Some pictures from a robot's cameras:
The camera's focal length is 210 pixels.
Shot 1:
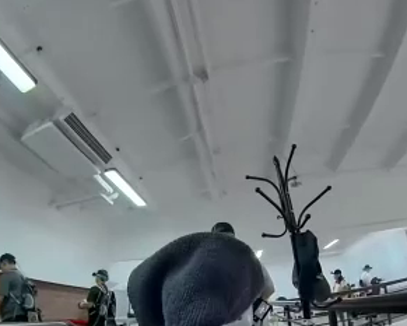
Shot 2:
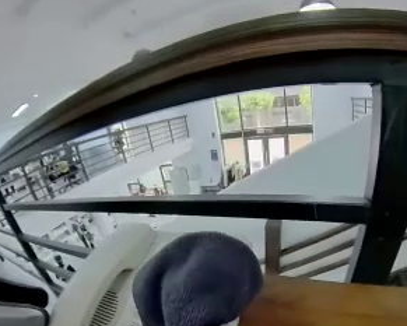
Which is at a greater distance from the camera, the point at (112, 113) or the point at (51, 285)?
The point at (51, 285)

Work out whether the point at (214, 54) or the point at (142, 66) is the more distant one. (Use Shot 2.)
The point at (142, 66)

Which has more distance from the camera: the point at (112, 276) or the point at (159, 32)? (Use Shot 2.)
The point at (159, 32)

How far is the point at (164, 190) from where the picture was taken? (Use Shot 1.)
5.59m

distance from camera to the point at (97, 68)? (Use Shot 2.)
5.76m

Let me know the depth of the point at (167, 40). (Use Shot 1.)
2.82m

